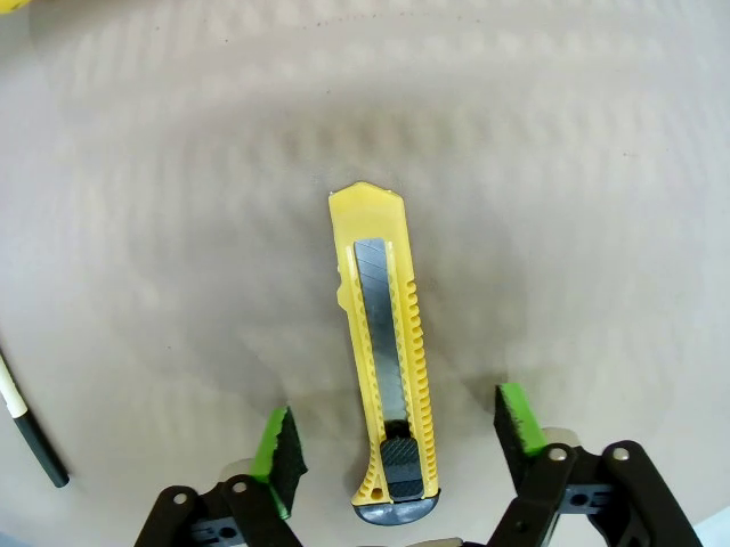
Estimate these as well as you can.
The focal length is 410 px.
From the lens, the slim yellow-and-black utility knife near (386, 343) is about 13 centimeters away.
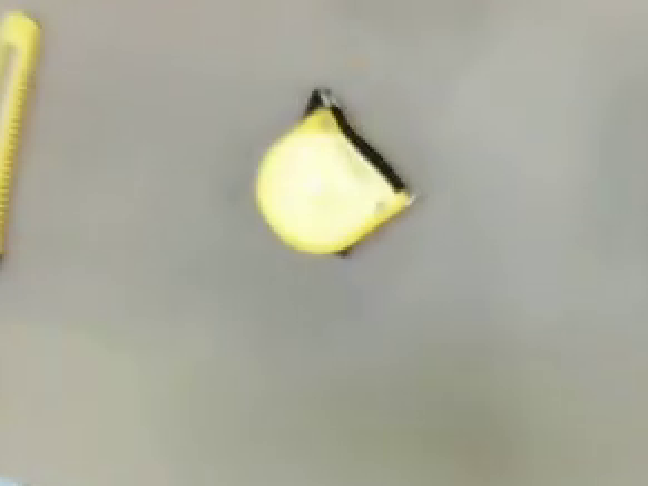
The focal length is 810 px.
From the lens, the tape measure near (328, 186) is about 36 centimeters away.
